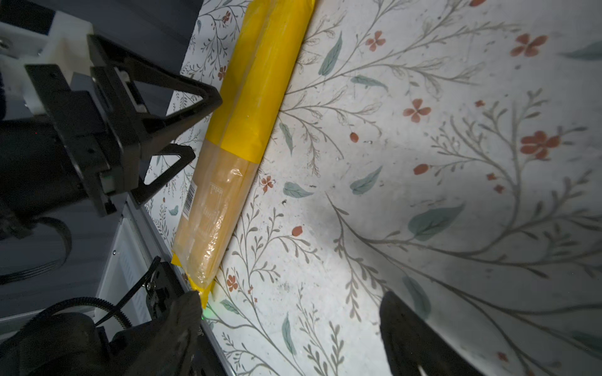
What's the additional depth of the spot at 437,244 compared with the spot at 415,345? Measure in centimetres. 5.4
Which is farther from the spot the photo was taken from, the spot at 401,69 or the spot at 185,27? spot at 185,27
Which one is closer to the lens, the spot at 151,147 or the spot at 139,301, in this image? spot at 151,147
How far from the camera would you say the spot at 419,51 is? Measure in centimetres. 13.9
Estimate the true distance between the spot at 401,69 and the spot at 151,147. Measure in centimetres. 16.8
What's the straight distance from the spot at 437,244 over to the spot at 185,27? Measure in centimetres. 47.6
